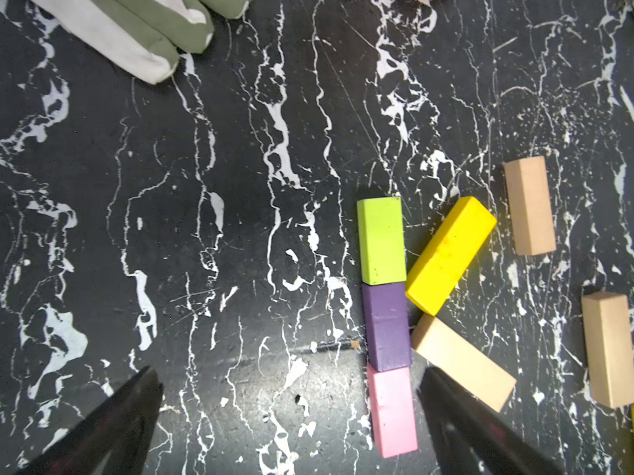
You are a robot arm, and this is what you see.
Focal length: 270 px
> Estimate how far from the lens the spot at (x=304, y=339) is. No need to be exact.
21 cm
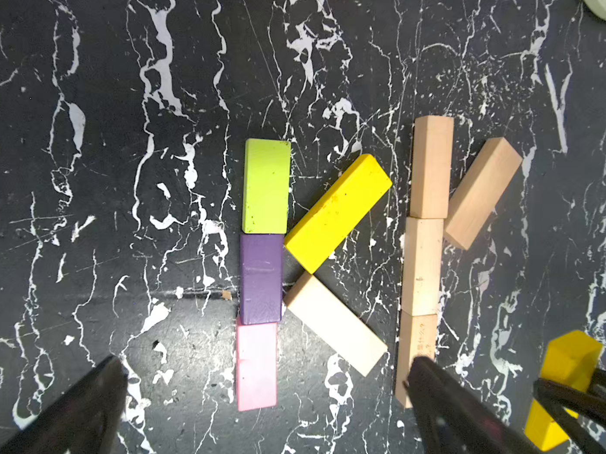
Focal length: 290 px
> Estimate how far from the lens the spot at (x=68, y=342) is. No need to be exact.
18 cm
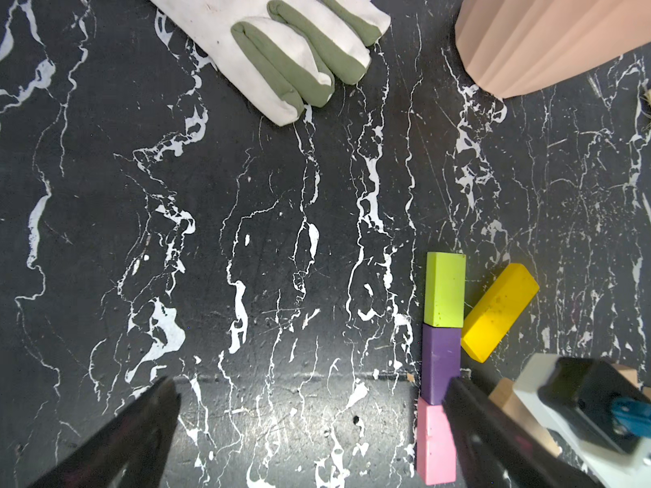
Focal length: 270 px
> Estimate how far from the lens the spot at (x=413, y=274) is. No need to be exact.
25 cm
